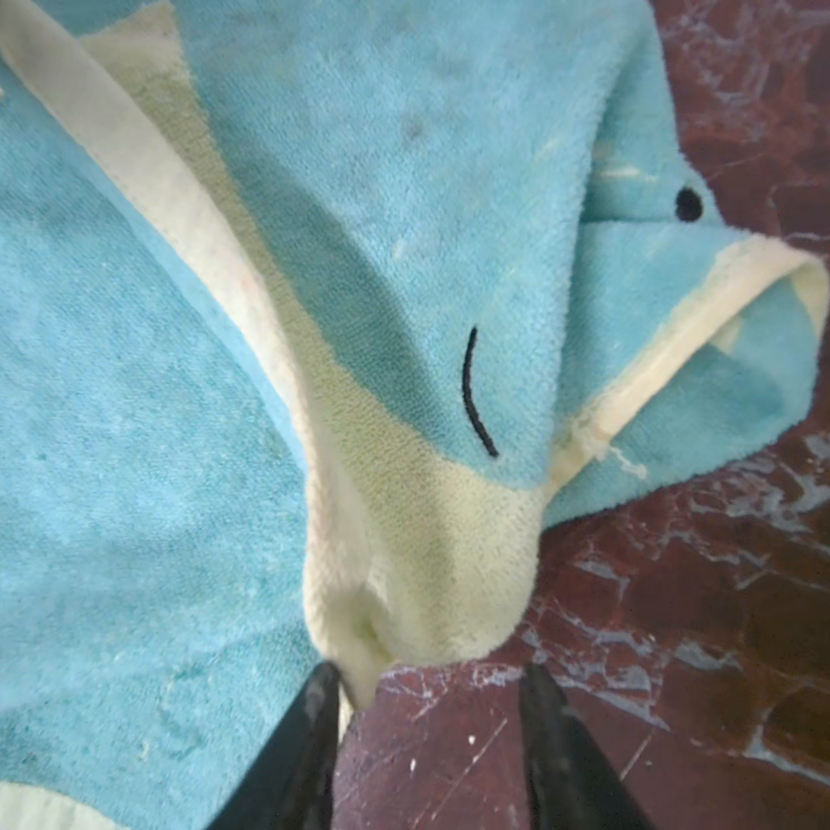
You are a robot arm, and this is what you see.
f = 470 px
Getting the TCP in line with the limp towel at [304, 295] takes 32 mm to the left and 57 mm up.
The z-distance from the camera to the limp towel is 133 mm.
